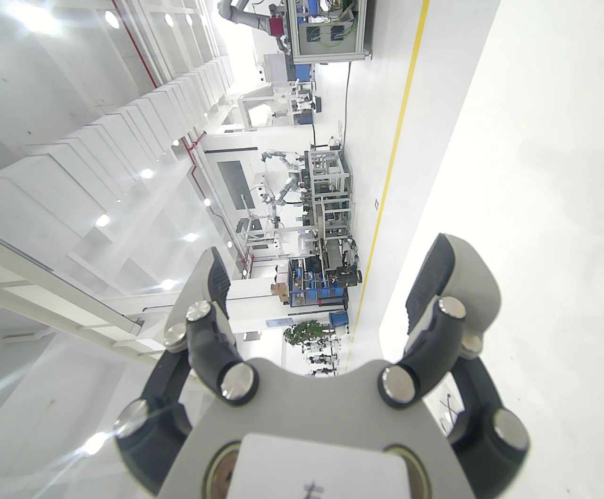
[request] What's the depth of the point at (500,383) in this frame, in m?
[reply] Roughly 0.259 m.
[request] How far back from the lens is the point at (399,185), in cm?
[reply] Somewhere near 218.5 cm.
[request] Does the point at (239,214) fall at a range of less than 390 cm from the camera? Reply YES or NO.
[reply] NO
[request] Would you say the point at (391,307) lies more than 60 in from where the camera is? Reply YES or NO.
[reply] NO
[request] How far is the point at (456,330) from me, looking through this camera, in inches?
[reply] 2.7 in, roughly.
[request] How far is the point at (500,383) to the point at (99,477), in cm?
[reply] It's about 679.9 cm.
